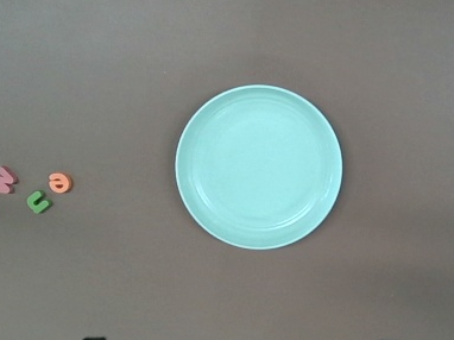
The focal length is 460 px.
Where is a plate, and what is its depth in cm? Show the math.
Pixel: (259, 163)
Endpoints: (176, 167), (341, 167)
Size in the image = 341 − 176 = 165 px
True size ≈ 19.8 cm
Depth = focal length × true size ÷ size in the image = 460 × 19.8 ÷ 165 = 55.2 cm
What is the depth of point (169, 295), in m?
0.611
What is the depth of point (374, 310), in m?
0.606
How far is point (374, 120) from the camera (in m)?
0.557
